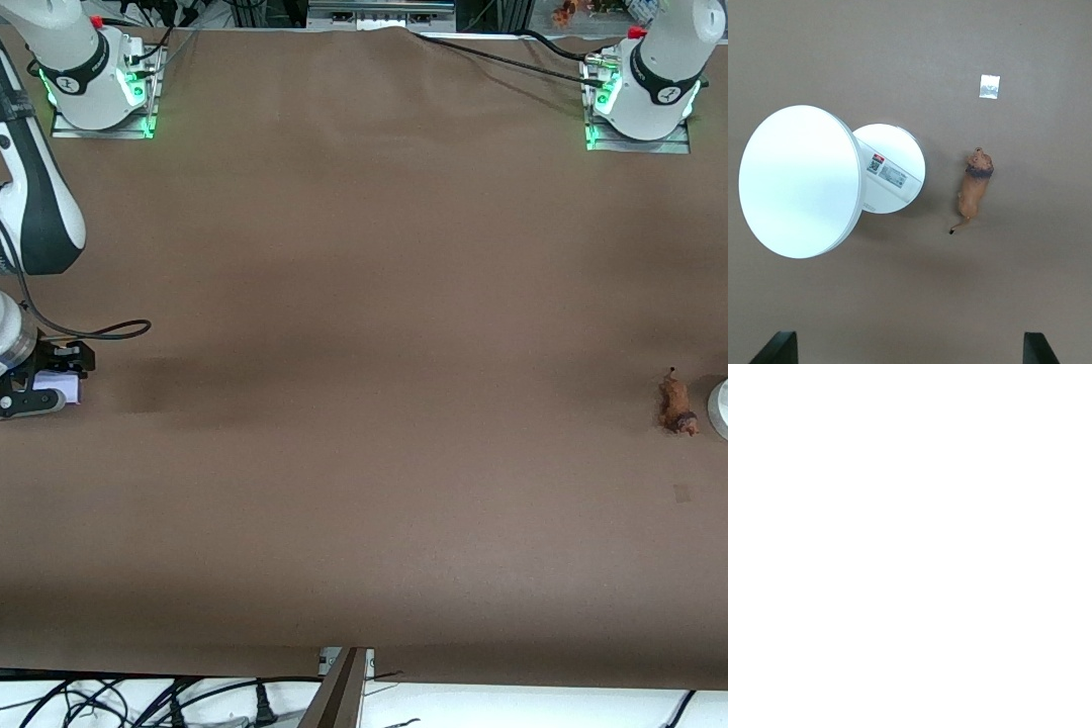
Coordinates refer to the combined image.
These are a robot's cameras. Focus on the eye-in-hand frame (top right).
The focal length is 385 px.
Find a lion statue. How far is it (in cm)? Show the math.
Pixel: (973, 185)
Endpoints: (960, 189), (983, 194)
Size in pixels = sqrt((983 - 960)^2 + (194 - 189)^2) = 24 px
Physical size ≈ 3.0 cm
Depth = focal length * physical size / size in pixels = 385 * 3.0 / 24 = 48.1 cm
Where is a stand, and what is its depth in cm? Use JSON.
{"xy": [883, 158], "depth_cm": 50.0}
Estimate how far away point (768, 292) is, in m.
0.568
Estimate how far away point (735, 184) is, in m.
0.537
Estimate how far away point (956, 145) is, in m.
0.524
